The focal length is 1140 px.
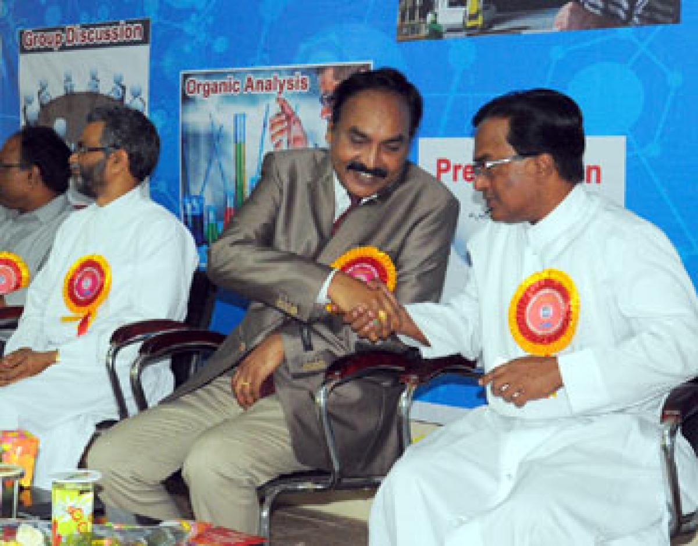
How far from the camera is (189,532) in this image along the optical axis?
266 centimetres

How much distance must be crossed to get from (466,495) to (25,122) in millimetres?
3861

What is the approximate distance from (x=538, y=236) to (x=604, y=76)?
0.95m

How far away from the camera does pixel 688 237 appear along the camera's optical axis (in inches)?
146

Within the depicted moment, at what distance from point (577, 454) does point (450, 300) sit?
2.36ft

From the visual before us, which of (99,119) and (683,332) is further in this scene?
(99,119)

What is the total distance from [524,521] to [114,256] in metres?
2.10

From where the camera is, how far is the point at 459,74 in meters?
4.23

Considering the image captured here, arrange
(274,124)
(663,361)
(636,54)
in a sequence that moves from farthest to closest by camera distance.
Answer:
(274,124) > (636,54) > (663,361)

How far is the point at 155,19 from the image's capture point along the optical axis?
5324 millimetres

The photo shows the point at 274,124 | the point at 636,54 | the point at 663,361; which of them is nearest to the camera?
the point at 663,361

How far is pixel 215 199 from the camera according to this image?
5098 mm

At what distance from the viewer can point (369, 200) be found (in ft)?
12.1

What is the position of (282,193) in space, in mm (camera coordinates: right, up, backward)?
(-219, 264, -3766)

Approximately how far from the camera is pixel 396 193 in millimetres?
3662

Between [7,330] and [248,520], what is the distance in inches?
71.5

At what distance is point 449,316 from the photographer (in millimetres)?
3385

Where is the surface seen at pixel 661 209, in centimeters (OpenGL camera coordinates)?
(104, 21, -376)

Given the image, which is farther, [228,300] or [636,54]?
[228,300]

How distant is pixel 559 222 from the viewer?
313 cm

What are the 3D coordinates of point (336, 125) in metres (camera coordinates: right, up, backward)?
(-0.04, 0.48, -3.74)

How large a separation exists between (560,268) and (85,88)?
331 cm

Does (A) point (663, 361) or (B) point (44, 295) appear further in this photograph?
(B) point (44, 295)
